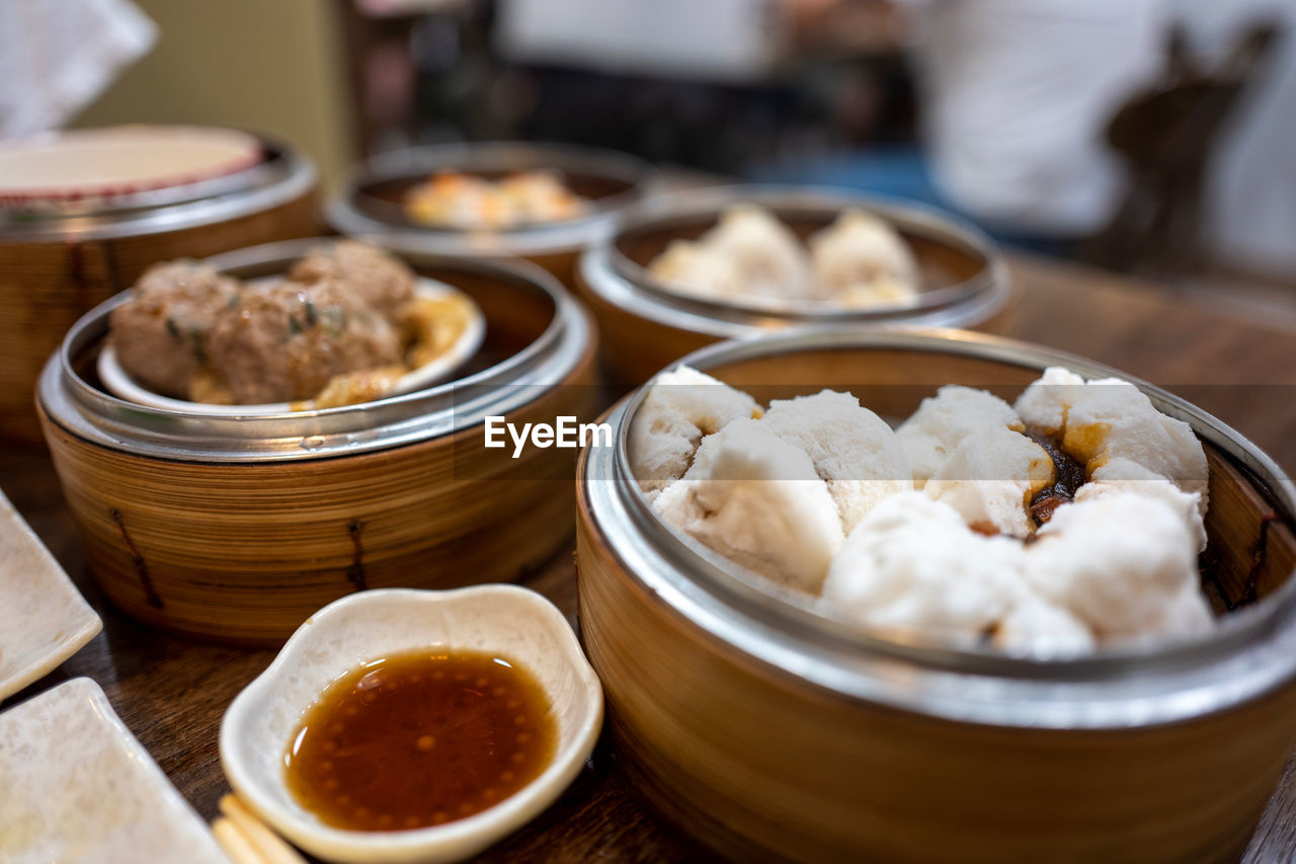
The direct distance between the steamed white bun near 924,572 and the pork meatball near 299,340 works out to 0.231 metres.
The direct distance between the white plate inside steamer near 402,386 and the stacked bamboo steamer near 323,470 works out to 0.059 metres.
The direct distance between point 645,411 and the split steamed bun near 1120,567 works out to 0.138 metres.
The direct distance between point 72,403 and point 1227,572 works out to 0.351 metres.
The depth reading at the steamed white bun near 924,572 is 0.243 metres.
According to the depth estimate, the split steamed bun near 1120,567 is 0.241 metres from the camera.
